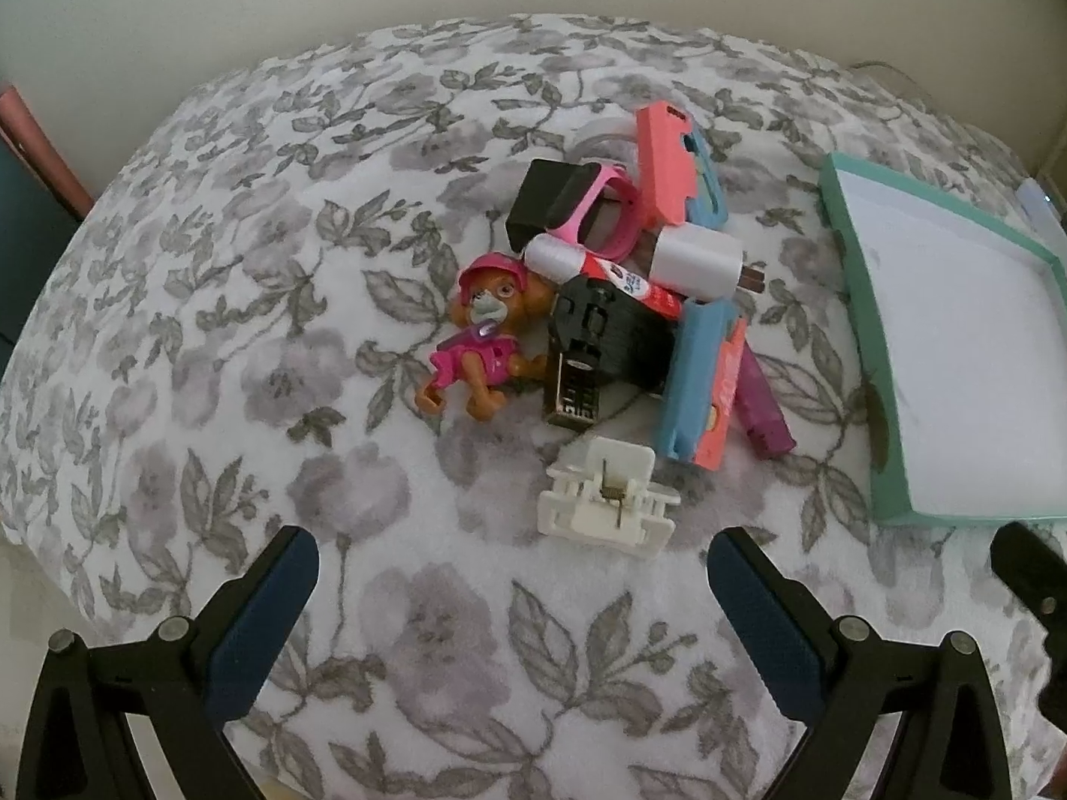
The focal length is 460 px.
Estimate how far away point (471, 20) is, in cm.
41.2
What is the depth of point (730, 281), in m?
0.197
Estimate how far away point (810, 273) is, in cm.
22.0
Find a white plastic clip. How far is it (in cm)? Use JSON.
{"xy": [606, 504], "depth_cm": 15.0}
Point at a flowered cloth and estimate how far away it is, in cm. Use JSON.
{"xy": [484, 687], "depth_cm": 16.5}
